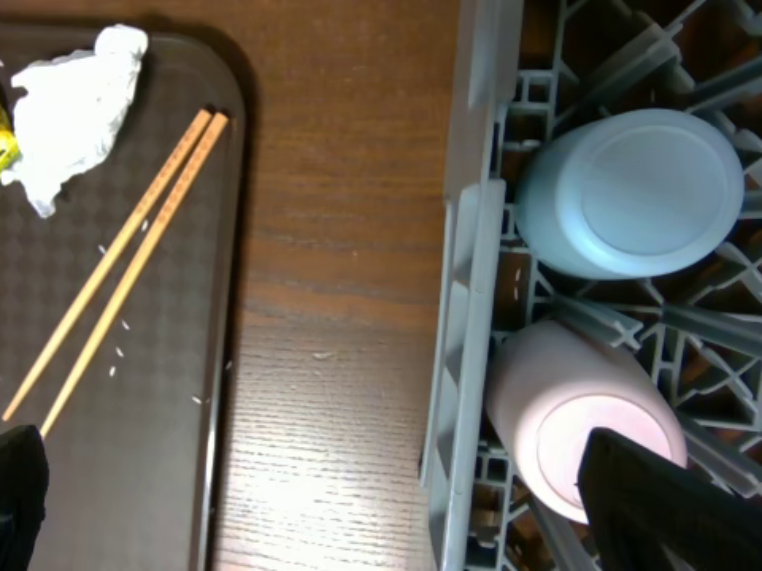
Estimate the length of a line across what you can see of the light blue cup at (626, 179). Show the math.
True size: about 5.6 cm
Endpoints: (616, 116), (643, 277)
Size in pixels = sqrt((643 - 616)^2 + (277 - 116)^2) = 163 px
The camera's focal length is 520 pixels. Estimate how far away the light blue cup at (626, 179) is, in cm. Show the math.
Distance from the camera = focal length * true size / size in pixels = 520 * 5.6 / 163 = 17.9 cm
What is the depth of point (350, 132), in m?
0.290
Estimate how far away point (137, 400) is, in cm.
32.3
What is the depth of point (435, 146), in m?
0.283
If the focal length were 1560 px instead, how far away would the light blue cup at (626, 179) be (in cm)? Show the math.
Distance from the camera = focal length * true size / size in pixels = 1560 * 5.6 / 163 = 53.6 cm
